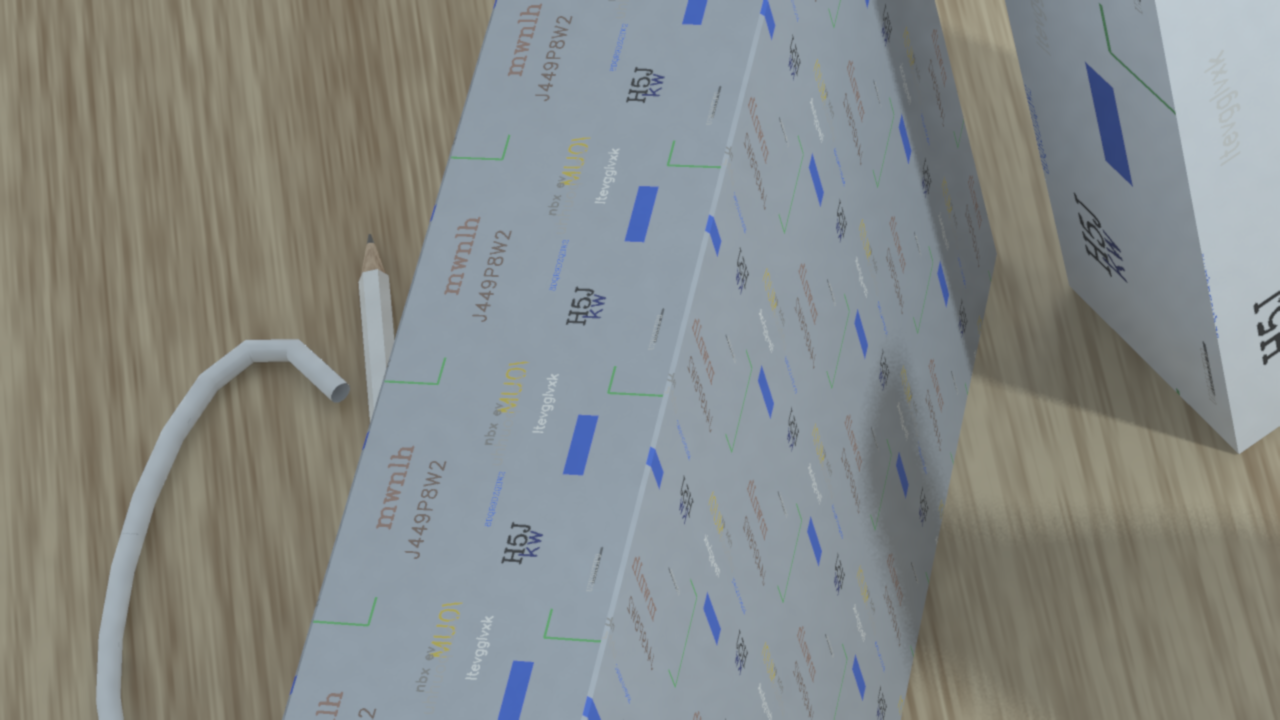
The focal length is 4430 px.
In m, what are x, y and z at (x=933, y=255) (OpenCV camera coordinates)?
(0.069, -0.025, 1.048)

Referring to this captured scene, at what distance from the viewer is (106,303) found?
3.832 feet

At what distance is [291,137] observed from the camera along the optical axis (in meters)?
1.189

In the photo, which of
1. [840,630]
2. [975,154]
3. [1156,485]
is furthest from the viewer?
[975,154]

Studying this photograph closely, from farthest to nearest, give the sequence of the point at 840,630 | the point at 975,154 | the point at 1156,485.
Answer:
the point at 975,154 > the point at 1156,485 > the point at 840,630

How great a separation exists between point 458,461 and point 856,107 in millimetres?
168

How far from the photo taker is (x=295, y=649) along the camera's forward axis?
1089 mm

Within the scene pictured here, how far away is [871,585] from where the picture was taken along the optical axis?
1.005m

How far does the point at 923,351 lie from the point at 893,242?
0.139ft

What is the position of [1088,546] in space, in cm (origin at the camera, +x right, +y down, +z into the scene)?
(10.7, 4.5, 105.7)

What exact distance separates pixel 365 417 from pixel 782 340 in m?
0.229

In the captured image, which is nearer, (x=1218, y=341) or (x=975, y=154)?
(x=1218, y=341)

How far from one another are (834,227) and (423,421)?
0.141m

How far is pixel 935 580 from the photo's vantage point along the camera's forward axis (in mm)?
1060

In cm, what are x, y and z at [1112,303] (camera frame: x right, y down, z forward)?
(11.5, -1.4, 108.0)

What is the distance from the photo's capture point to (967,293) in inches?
42.68

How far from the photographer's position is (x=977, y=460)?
1078 millimetres

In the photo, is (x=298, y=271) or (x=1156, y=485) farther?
(x=298, y=271)

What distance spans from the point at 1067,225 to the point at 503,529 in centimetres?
28.2

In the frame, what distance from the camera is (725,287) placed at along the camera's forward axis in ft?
2.882

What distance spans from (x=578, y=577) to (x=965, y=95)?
35.6 centimetres

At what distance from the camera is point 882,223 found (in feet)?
3.277

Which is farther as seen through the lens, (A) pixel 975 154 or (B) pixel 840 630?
(A) pixel 975 154
